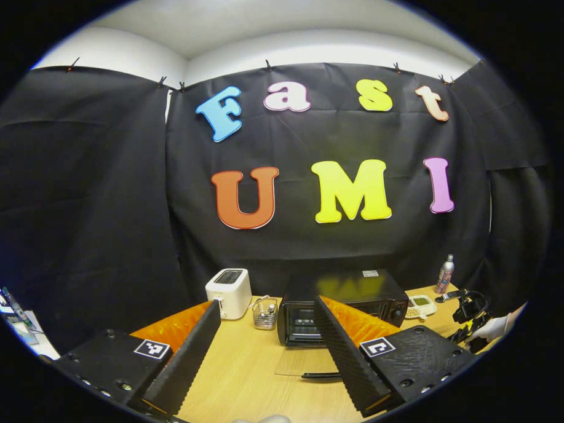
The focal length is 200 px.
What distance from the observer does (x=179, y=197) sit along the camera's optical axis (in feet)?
2.664

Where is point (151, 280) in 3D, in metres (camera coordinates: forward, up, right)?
(0.670, -0.341, -0.564)

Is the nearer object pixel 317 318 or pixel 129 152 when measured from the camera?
pixel 317 318

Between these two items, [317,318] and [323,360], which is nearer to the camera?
[317,318]

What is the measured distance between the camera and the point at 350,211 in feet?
2.584

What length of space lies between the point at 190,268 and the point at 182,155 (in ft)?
2.089

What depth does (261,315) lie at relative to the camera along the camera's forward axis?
551 mm

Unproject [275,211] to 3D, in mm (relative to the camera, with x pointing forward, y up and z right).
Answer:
(816, -1, -25)

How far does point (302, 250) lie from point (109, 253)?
78.5 cm

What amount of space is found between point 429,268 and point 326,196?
2.123ft

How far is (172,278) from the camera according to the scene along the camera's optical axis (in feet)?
2.527

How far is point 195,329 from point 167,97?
1230mm

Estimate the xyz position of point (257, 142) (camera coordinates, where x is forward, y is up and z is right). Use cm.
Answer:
(83.3, 35.5, -10.7)

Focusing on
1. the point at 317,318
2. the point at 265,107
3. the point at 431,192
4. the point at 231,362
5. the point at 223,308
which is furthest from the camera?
the point at 265,107

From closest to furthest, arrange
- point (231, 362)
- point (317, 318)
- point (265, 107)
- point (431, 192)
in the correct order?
point (317, 318), point (231, 362), point (431, 192), point (265, 107)

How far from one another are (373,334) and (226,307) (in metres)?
0.592

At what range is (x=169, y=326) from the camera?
8.6 cm

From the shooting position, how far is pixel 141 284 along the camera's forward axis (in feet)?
2.039

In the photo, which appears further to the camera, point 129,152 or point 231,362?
point 129,152

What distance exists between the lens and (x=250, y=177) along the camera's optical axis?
836 mm

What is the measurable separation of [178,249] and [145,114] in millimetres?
775

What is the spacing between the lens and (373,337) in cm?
7.8

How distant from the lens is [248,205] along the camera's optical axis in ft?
2.733
